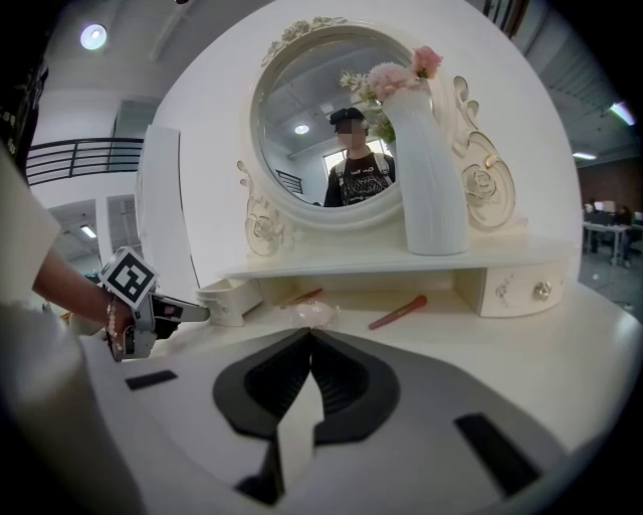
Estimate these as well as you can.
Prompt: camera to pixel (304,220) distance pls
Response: 0.337m.

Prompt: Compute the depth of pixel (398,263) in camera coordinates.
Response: 0.186m.

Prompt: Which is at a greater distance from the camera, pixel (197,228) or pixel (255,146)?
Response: Pixel (197,228).

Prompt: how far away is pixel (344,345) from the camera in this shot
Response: 0.079m.

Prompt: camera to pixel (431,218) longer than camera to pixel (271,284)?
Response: No.

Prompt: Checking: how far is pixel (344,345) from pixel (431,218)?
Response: 0.184m.

